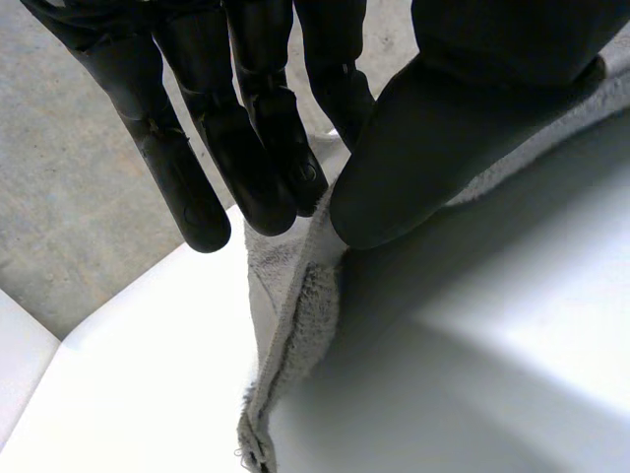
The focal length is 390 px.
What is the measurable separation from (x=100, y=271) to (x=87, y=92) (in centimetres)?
27.5

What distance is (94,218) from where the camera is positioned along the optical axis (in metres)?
0.602

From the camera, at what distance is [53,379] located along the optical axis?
0.457m

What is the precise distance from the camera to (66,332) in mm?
607

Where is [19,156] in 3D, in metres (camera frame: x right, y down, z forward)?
(-0.428, -0.121, 0.553)

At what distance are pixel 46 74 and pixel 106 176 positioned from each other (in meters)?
0.160

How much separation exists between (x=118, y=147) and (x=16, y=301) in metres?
0.278

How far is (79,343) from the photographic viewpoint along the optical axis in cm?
52.5

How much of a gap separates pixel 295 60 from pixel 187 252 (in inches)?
15.22

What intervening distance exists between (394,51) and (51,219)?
0.673 meters

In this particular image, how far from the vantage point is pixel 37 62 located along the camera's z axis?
545mm

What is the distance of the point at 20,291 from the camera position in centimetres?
57.7

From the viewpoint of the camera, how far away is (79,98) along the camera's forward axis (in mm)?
570

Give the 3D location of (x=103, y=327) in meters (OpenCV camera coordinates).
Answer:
(-0.290, 0.120, 0.525)

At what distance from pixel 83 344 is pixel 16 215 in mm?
223

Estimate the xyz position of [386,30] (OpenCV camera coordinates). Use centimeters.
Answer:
(13.6, -40.6, 74.3)

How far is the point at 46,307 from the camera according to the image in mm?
594

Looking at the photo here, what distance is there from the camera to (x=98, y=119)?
584 millimetres
